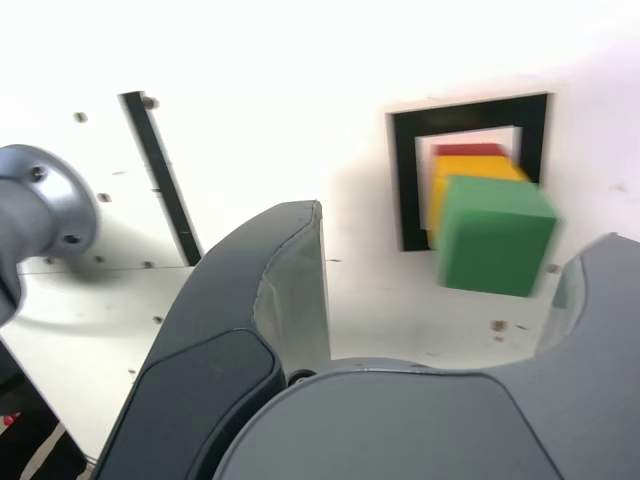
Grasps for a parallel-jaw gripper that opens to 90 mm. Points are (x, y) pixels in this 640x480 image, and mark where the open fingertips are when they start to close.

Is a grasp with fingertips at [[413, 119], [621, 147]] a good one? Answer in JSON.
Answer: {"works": false, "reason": "misses"}

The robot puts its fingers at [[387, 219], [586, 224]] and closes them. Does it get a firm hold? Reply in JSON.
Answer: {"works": true}

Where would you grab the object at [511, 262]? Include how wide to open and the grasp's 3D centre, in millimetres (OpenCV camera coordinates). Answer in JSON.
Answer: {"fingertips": [[394, 249], [585, 205]], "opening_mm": 86, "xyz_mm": [79, -5, 183]}

